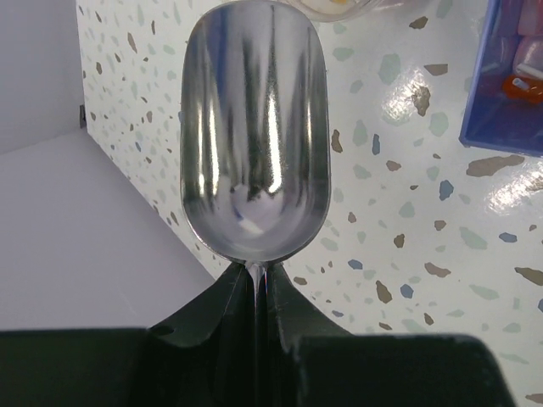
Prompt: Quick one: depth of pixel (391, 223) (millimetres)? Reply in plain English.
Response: Looks like 270 mm.

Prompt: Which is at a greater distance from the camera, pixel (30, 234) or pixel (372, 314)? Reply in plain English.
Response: Probably pixel (30, 234).

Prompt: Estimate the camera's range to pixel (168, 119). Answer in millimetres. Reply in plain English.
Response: About 408 mm.

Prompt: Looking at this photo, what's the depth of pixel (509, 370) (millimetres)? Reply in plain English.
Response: It's roughly 263 mm from the lens.

